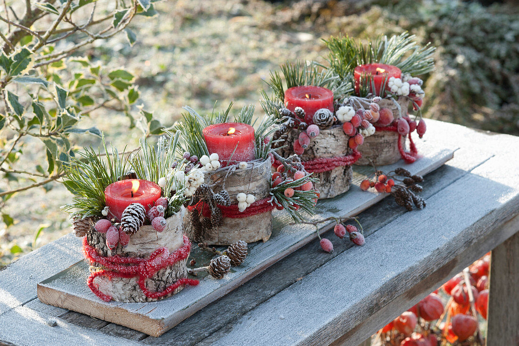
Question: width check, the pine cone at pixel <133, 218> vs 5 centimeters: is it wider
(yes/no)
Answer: No.

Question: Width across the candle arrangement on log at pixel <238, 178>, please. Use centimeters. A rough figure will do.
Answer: 15 centimeters.

